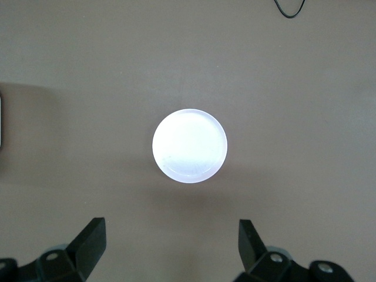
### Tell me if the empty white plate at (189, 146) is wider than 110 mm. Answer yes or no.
Yes

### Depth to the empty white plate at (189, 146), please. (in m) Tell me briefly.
From the lens, the empty white plate at (189, 146) is about 0.572 m away.

